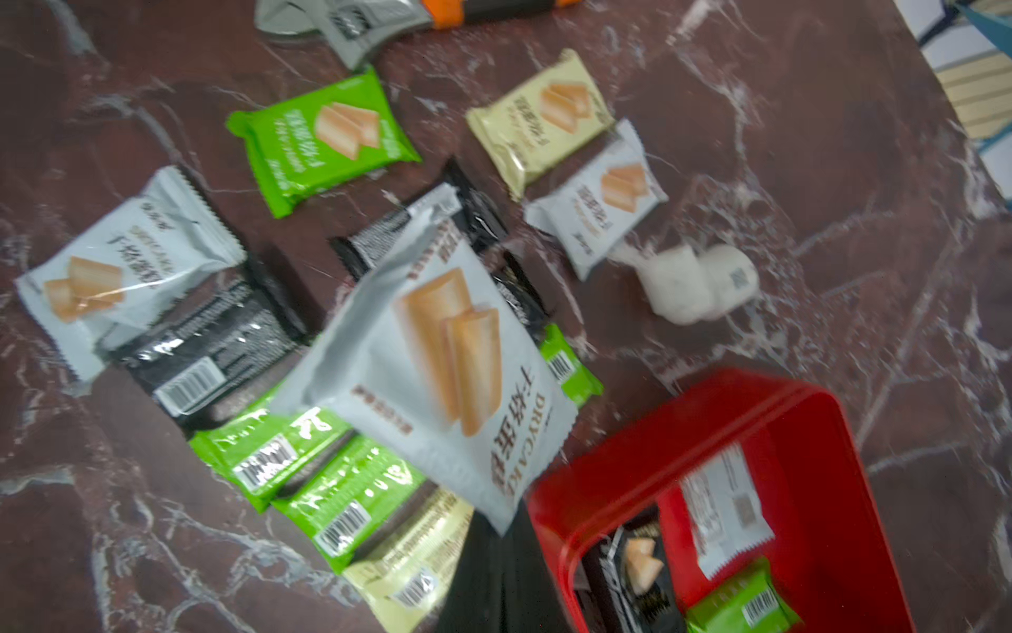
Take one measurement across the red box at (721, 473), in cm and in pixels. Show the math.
Real span ≈ 14.2 cm
Edges: (721, 371), (721, 582)
Span in pixels = 582 - 371 = 211 px
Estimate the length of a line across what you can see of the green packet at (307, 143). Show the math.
Real span ≈ 7.6 cm
Edges: (252, 167), (390, 110)
Span in pixels = √((390 - 252)² + (167 - 110)²) = 149 px
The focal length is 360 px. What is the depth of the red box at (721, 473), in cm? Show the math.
Distance from the camera = focal length · real span / span in pixels = 360 · 14.2 / 211 = 24.2 cm
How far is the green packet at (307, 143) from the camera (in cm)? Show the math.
Distance from the camera = focal length · real span / span in pixels = 360 · 7.6 / 149 = 18.4 cm
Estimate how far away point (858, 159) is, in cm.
27.9
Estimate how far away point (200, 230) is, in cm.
18.0
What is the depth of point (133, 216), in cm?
17.0
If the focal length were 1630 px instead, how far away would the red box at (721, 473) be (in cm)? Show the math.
Distance from the camera = focal length · real span / span in pixels = 1630 · 14.2 / 211 = 109.7 cm
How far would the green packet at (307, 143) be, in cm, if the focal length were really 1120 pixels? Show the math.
Distance from the camera = focal length · real span / span in pixels = 1120 · 7.6 / 149 = 57.1 cm
